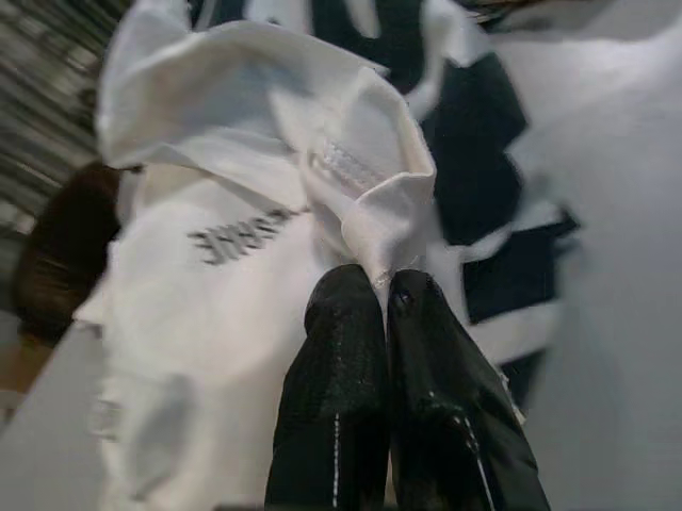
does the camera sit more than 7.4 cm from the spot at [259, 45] Yes.
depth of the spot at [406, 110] Its depth is about 10.3 cm.
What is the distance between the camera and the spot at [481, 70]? The camera is 12.4 cm from the spot at [481, 70].
